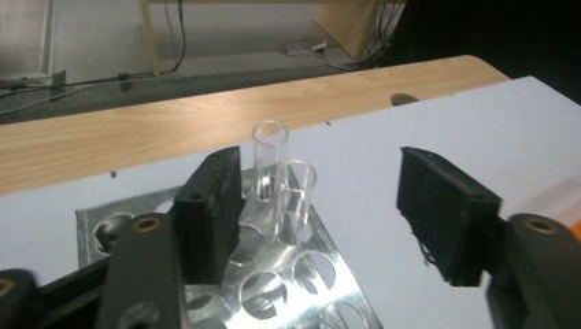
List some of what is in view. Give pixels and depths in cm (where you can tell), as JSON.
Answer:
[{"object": "glass tubes", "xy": [270, 165]}, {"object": "metal rack", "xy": [274, 274], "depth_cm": 12.2}]

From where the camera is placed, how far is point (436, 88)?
1.440 ft

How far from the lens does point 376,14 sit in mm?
1630

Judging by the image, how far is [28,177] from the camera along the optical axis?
236 millimetres

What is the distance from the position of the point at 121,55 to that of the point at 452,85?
1.591 m

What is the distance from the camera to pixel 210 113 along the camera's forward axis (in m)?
0.322

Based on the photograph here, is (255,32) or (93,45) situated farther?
(255,32)

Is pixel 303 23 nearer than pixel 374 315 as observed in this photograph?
No

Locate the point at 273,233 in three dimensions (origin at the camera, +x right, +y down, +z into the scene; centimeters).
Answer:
(-0.8, 3.1, 13.4)

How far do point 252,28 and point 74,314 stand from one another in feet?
6.849

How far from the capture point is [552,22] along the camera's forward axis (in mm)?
921

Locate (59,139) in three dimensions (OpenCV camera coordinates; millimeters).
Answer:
(-208, -23, 267)

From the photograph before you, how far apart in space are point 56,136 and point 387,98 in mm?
372

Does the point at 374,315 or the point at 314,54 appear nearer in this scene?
the point at 374,315

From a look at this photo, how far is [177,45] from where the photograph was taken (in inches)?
63.80

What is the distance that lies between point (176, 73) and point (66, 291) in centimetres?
157.9

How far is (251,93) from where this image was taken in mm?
356

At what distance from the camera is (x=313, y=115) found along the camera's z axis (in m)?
0.348
